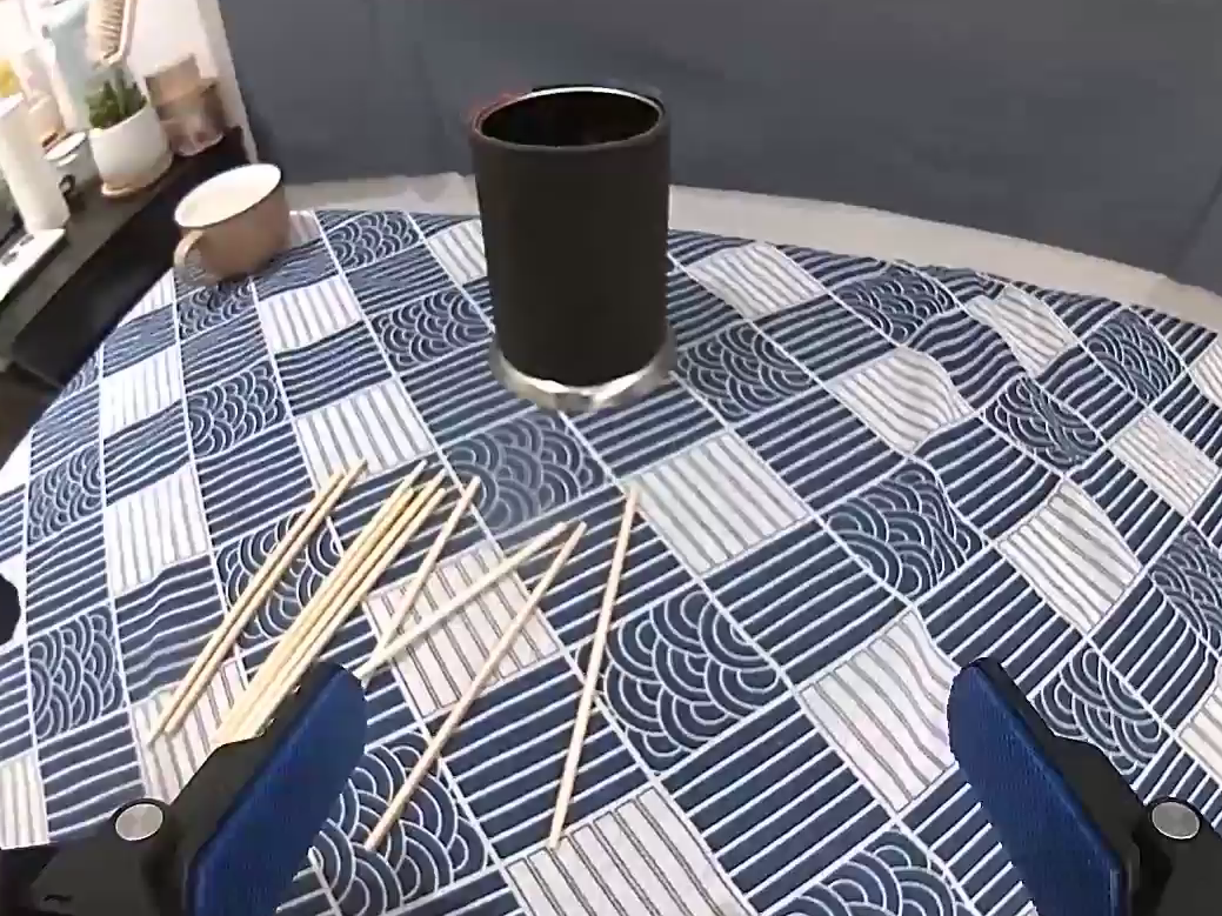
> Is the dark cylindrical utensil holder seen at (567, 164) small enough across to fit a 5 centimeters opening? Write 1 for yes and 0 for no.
0
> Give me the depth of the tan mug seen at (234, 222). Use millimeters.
488 millimeters
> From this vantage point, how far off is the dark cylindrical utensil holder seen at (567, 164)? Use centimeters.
32.0 centimeters
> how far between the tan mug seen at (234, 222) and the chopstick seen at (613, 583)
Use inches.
16.7 inches
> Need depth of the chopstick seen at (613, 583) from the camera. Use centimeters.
34.6 centimeters
